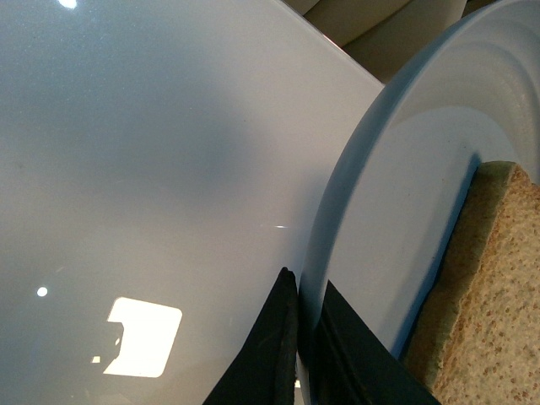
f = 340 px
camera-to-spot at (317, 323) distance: 8.1 centimeters
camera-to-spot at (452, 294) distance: 13.1 centimeters
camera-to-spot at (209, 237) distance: 39.6 centimeters
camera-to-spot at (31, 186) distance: 30.1 centimeters
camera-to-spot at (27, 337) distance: 29.4 centimeters
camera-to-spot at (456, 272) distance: 13.5 centimeters
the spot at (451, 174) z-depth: 13.8 centimeters
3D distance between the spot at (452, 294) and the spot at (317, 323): 7.9 centimeters
